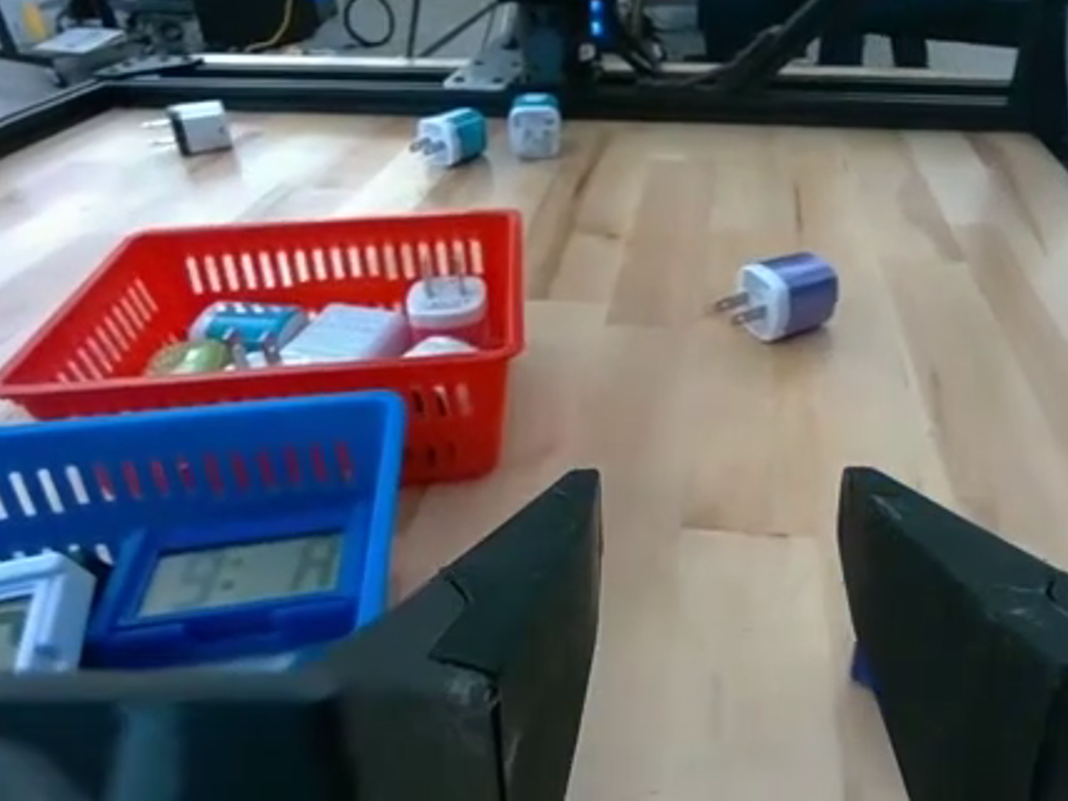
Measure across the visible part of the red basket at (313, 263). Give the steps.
Actual span ≈ 15.4 cm
Edges: (2, 366), (523, 344)
Span in pixels = √((523 - 2)² + (366 - 344)²) = 521 px
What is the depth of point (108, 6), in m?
4.36
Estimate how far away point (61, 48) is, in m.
3.96
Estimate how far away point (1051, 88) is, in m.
0.57
